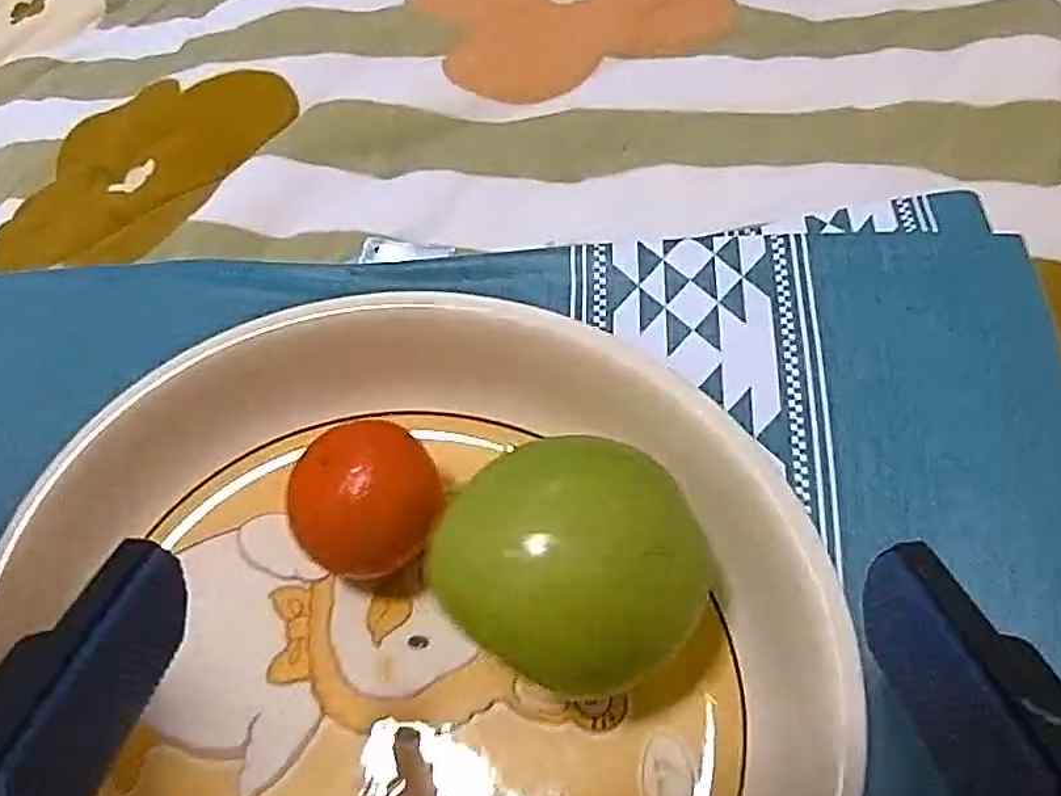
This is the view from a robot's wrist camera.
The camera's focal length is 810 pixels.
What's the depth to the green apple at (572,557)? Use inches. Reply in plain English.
The z-distance from the camera to the green apple at (572,557) is 5.1 in.

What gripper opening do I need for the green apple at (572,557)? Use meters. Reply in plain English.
Side to side, the width of the green apple at (572,557) is about 0.048 m.

